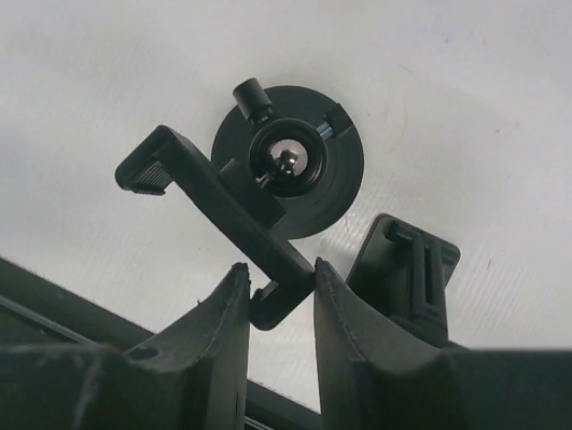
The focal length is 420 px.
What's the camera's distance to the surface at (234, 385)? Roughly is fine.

I'd estimate 0.10 m.

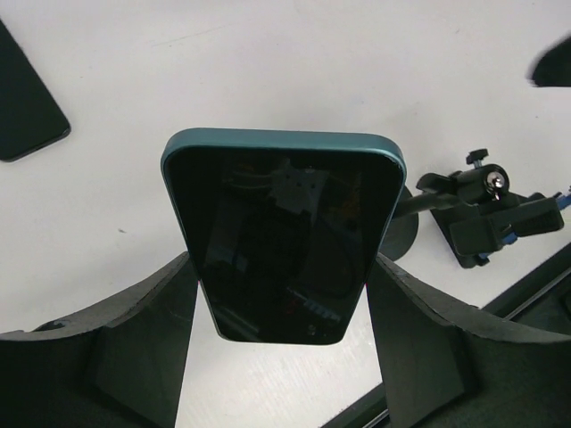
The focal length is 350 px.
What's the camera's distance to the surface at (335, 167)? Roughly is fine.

I'd estimate 0.10 m.

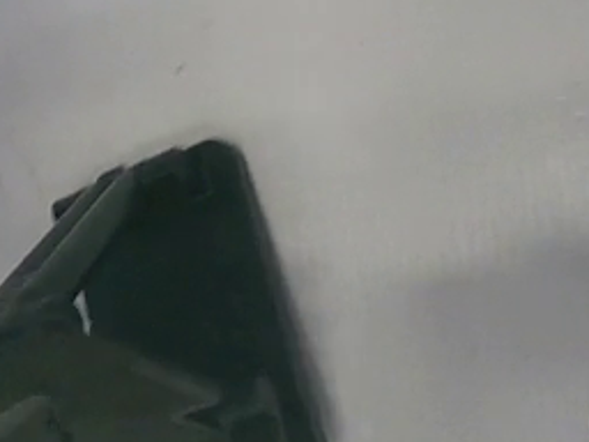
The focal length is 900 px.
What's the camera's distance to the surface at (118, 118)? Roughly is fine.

I'd estimate 0.32 m.

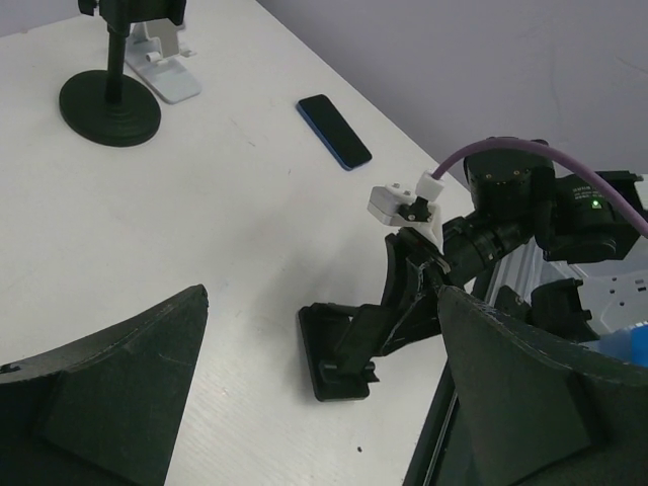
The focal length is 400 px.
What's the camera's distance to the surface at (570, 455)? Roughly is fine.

I'd estimate 0.07 m.

